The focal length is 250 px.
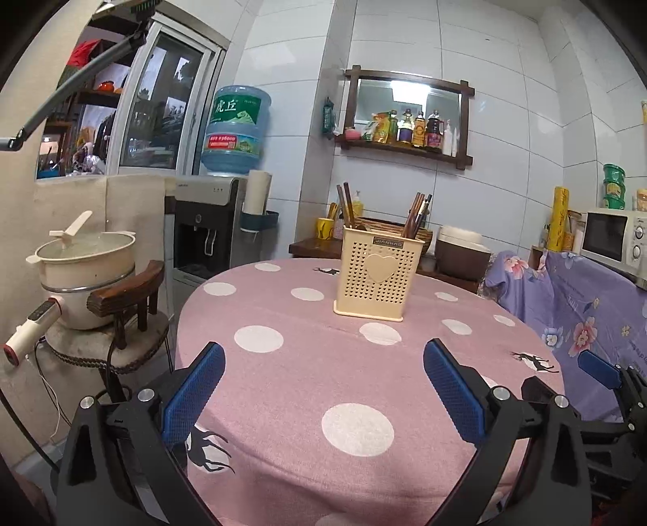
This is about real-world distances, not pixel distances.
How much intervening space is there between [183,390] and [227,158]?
97.9 centimetres

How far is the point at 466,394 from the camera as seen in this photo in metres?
0.068

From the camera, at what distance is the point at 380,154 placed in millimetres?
1250

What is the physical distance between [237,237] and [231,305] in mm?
574

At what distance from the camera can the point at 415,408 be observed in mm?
227

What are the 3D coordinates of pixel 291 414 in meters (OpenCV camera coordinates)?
(-0.031, 0.136, 0.207)

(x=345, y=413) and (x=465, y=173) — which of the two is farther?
(x=465, y=173)

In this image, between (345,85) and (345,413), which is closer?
(345,413)

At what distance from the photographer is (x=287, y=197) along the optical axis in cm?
104.7

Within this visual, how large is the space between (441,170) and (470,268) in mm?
655

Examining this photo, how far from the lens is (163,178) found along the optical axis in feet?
2.726

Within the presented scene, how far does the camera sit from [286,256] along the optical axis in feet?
3.654

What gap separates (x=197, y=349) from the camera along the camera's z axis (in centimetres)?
27.4

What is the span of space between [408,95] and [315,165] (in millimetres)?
734

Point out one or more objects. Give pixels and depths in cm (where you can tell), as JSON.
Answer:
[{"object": "water dispenser", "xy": [210, 227]}, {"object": "microwave", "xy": [615, 237]}, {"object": "round table", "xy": [307, 364], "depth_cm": 29.0}, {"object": "cream pot", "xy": [87, 259]}, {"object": "cream perforated utensil holder", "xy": [374, 275], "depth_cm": 41.9}]

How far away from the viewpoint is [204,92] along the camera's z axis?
0.859 meters

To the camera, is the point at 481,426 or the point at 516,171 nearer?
the point at 481,426

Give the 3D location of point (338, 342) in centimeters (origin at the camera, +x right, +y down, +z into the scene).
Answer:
(2.1, 10.3, 35.2)
